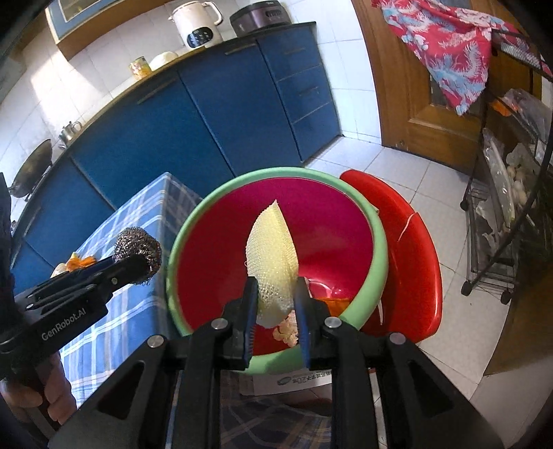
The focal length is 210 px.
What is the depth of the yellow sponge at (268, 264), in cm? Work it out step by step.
Physical size ≈ 3.1 cm
Edges: (247, 269), (297, 259)
Size in the image = sqrt((297 - 247)^2 + (269 - 259)^2) = 51 px
Distance from the camera = focal length * physical size / size in the image = 210 * 3.1 / 51 = 12.8 cm
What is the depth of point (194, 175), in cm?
77.0
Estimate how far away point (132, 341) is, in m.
0.161
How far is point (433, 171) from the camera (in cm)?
82.4
